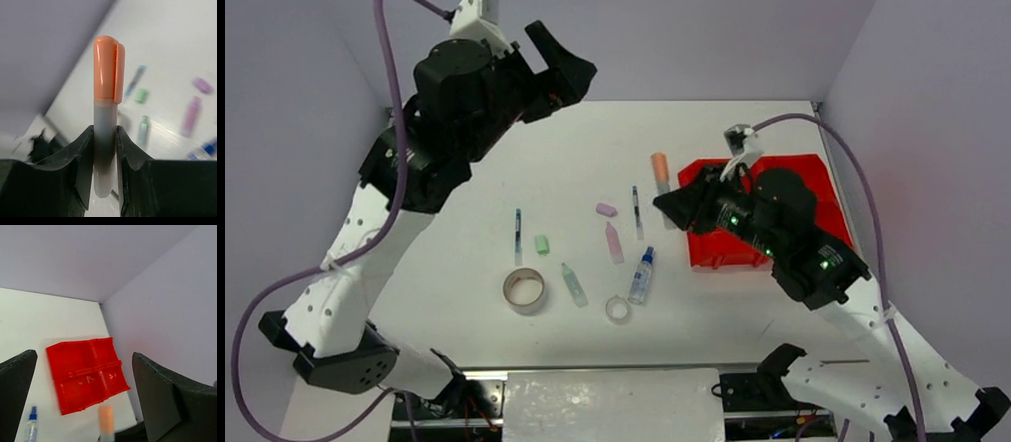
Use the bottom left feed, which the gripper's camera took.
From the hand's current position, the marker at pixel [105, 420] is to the right.
